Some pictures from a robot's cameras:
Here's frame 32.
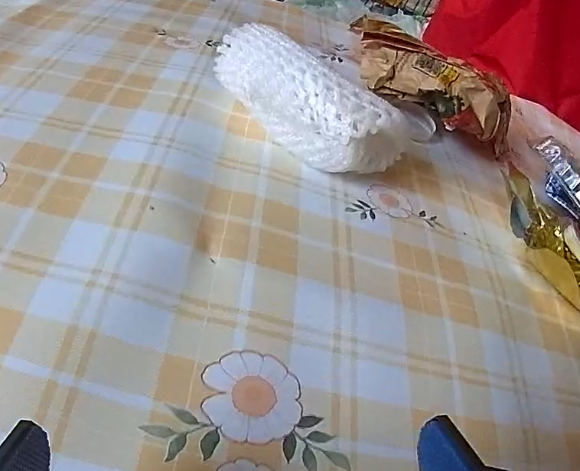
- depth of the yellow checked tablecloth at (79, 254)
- Around 18.5 centimeters
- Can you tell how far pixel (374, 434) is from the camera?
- Around 17.2 centimeters
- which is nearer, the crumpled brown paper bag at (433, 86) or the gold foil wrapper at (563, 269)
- The gold foil wrapper
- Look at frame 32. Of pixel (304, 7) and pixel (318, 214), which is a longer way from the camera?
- Pixel (304, 7)
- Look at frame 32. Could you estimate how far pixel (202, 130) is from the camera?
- Around 27.7 centimeters
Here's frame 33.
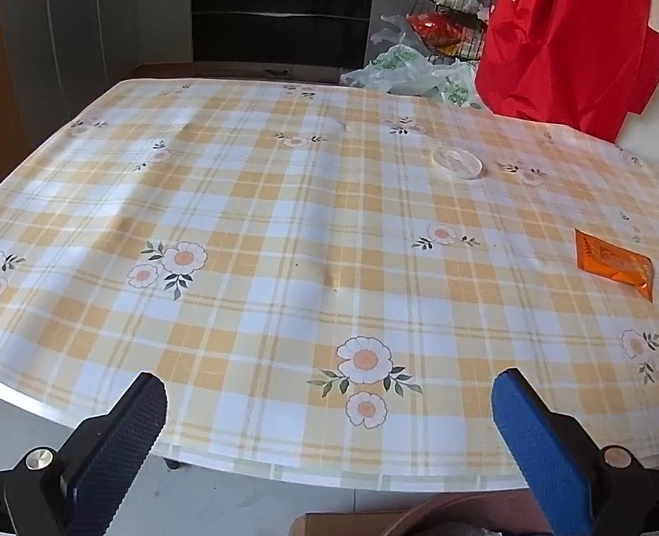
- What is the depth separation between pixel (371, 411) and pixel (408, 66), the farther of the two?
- Around 95.3 centimeters
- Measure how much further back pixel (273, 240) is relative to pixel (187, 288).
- Around 4.8 centimeters
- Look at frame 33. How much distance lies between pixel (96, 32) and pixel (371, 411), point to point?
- Around 189.2 centimeters
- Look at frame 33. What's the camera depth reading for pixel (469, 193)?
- Around 44.3 centimeters
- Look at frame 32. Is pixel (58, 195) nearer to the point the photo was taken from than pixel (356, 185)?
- Yes
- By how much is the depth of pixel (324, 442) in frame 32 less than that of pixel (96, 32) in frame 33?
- 118.2 centimeters
